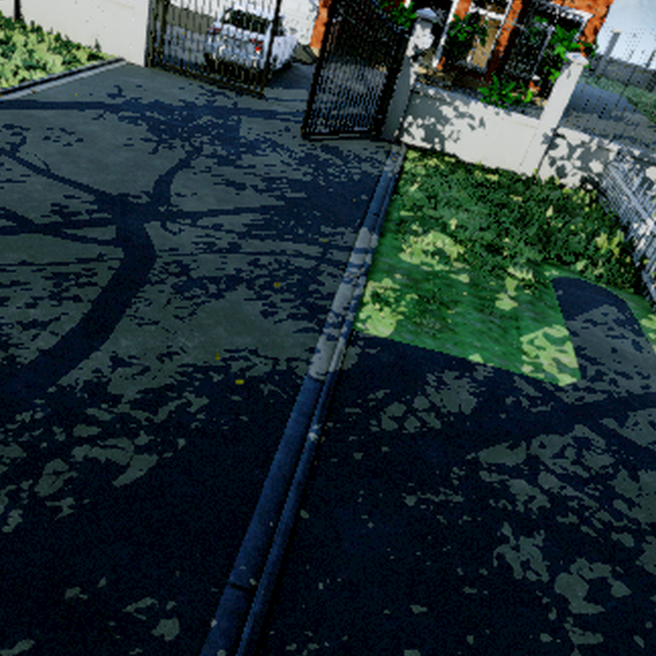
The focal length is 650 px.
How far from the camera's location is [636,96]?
40186 mm

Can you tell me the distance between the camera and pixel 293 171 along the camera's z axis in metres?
12.4

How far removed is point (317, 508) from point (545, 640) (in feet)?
6.16

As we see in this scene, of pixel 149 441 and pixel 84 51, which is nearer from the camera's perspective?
pixel 149 441

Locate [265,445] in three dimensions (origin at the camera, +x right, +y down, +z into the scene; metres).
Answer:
(-0.56, 1.05, 5.55)

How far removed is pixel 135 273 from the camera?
7.54 m

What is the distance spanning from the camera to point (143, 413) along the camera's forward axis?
5.45 metres

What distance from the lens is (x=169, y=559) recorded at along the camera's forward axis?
166 inches

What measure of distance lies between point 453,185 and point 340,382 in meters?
8.47

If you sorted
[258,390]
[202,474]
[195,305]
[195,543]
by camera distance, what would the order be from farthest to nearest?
[195,305], [258,390], [202,474], [195,543]

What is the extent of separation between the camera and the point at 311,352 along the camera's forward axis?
281 inches

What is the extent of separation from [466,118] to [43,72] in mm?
9199

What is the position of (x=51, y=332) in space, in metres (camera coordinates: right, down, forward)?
(-2.66, 0.06, 6.10)

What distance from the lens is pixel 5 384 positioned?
5271 mm

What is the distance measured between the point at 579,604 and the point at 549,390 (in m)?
3.12

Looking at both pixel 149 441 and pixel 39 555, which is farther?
pixel 149 441

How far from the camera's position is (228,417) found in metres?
5.73

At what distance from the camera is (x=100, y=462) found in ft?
15.8

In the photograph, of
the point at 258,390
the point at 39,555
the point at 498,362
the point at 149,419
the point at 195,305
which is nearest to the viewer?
the point at 39,555

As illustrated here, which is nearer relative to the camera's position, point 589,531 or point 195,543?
point 195,543

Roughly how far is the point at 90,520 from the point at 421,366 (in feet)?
13.7

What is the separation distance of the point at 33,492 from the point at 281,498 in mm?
1868

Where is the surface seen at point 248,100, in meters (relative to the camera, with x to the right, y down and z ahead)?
(-1.92, -5.14, 16.10)
